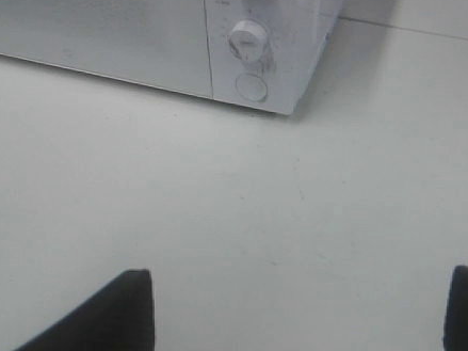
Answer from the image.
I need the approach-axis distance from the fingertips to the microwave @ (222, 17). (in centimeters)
approx. 43.3cm

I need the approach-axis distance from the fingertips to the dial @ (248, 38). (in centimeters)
approx. 41.4cm

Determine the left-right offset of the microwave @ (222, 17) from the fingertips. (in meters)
left 0.066m

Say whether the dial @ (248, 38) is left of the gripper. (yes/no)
yes

